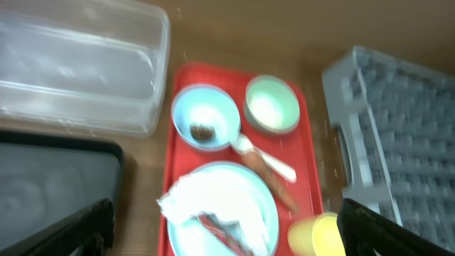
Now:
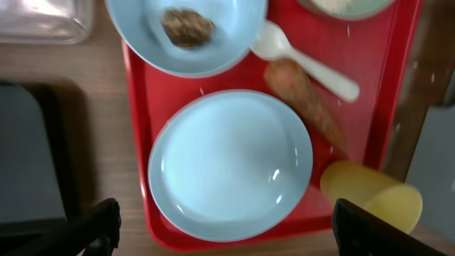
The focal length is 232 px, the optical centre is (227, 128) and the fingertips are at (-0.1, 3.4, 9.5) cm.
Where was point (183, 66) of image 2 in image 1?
[198, 145]
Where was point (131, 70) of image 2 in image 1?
[171, 144]
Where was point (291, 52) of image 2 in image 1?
[254, 149]
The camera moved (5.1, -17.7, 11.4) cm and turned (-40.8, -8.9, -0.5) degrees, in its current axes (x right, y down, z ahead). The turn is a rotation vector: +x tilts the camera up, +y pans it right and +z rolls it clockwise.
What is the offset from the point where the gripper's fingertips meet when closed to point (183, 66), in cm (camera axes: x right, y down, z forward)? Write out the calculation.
Same point in image 1: (198, 145)
Lens distortion: small
Corrected for the turn = (198, 145) rotated by (40.8, 8.9, 0.5) degrees = (234, -44)
Shift in y = -44 - 66 = -110 px
Pixels from centre = -44 - 128 = -172 px
Depth = (focal length × move down - pixels from centre × move ahead) / shift = (232 × (-17.7) - (-172) × 11.4) / (-110) = (-4106.4 - (-1960.8)) / (-110) = -2145.6 / (-110) = 19.5 cm
Right of the camera = (x - centre x) × depth / focal length = (183 - 227) × 19.5 / 232 = -3.7 cm
Down from the camera = (y - centre y) × depth / focal length = (66 - 128) × 19.5 / 232 = -5.2 cm
From the fingertips = (right, down, depth) - fingertips = (-3.7, -5.2, 19.5) - (-0.1, 3.4, 9.5) = (-3.6, -8.6, 10.0) cm
If I closed now, would that point be between the fingertips? no
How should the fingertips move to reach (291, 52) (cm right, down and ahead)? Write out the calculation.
Same point in image 1: (254, 149)
Lens distortion: small
Corrected for the turn = (254, 149) rotated by (40.8, 8.9, 0.5) degrees = (305, -41)
Shift in y = -41 - 52 = -93 px
Pixels from centre = -41 - 128 = -169 px
Depth = (focal length × move down - pixels from centre × move ahead) / shift = (232 × (-17.7) - (-169) × 11.4) / (-93) = (-4106.4 - (-1926.6)) / (-93) = -2179.8 / (-93) = 23.4 cm
Right of the camera = (x - centre x) × depth / focal length = (291 - 227) × 23.4 / 232 = 6.5 cm
Down from the camera = (y - centre y) × depth / focal length = (52 - 128) × 23.4 / 232 = -7.7 cm
From the fingertips = (right, down, depth) - fingertips = (6.5, -7.7, 23.4) - (-0.1, 3.4, 9.5) = (6.6, -11.1, 13.9) cm
If I closed now, would that point be between the fingertips? no
